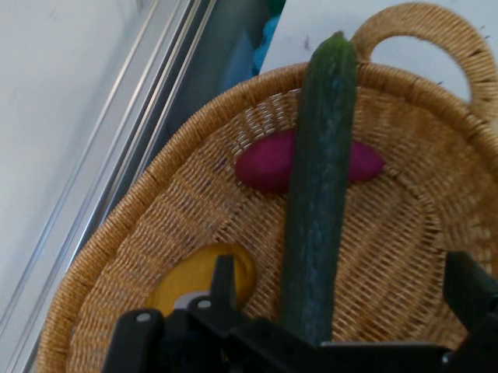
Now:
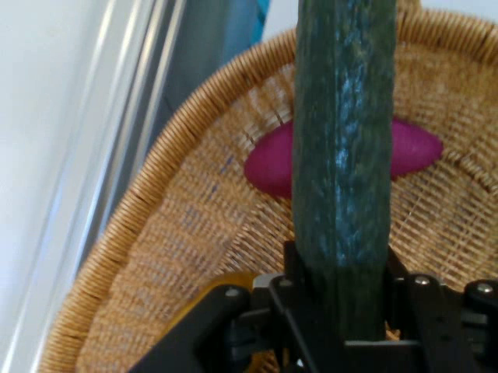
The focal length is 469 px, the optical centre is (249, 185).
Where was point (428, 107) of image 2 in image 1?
[376, 135]
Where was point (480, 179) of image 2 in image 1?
[411, 189]
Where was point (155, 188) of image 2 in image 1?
[165, 172]
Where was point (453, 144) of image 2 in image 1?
[393, 164]
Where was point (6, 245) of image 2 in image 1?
[18, 223]
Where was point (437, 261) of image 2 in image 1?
[376, 247]
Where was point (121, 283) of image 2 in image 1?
[127, 246]
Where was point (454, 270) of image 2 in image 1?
[389, 254]
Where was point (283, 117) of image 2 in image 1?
[268, 133]
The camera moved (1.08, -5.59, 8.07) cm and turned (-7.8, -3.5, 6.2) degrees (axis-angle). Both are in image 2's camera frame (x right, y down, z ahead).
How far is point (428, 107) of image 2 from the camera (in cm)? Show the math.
In image 1: (376, 135)
Lens distortion: small
Without the rotation = (376, 135) rotated by (7.8, 3.5, -6.2) degrees = (401, 52)
Shift in y = 52 - 107 = -55 px
Pixels from centre = 52 - 185 = -133 px
Depth = (focal length × move down - pixels from centre × move ahead) / shift = (469 × (-5.59) - (-133) × 8.07) / (-55) = (-2621.71 - (-1073.31)) / (-55) = -1548.4 / (-55) = 28.2 cm
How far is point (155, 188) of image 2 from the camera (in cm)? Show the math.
In image 1: (165, 172)
Lens distortion: small
Without the rotation = (165, 172) rotated by (7.8, 3.5, -6.2) degrees = (189, 116)
Shift in y = 116 - 188 = -72 px
Pixels from centre = 116 - 185 = -69 px
Depth = (focal length × move down - pixels from centre × move ahead) / shift = (469 × (-5.59) - (-69) × 8.07) / (-72) = (-2621.71 - (-556.83)) / (-72) = -2064.88 / (-72) = 28.7 cm
